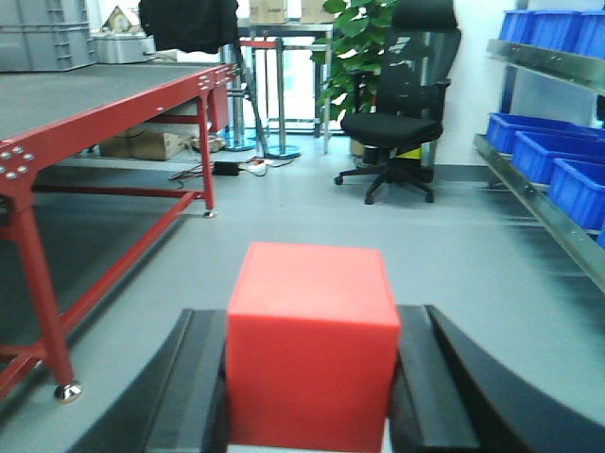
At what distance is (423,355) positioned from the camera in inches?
3.57

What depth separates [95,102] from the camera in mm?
1632

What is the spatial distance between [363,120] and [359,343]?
2809 millimetres

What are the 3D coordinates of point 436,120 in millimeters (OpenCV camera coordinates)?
(801, -533, 2808)

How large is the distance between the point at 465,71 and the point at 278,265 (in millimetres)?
3092

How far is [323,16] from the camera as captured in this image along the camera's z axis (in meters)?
3.460

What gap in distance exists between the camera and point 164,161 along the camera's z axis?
3674 millimetres

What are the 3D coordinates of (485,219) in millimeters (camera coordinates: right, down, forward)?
(998, 59, 2557)

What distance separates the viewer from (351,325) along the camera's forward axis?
95 millimetres

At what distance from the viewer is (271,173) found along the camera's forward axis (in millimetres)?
3388

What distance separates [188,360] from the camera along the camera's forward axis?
0.300 ft

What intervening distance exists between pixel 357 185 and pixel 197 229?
1147mm

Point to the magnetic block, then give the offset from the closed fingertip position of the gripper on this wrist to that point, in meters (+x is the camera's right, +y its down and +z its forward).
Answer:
(311, 348), offset (0.002, 0.000, -0.021)

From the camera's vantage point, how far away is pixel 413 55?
9.601 feet

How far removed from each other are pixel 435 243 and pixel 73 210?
80.50 inches

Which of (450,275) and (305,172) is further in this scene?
(305,172)

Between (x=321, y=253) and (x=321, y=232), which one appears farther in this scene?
(x=321, y=232)

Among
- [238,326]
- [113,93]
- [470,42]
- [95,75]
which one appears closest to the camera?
[238,326]
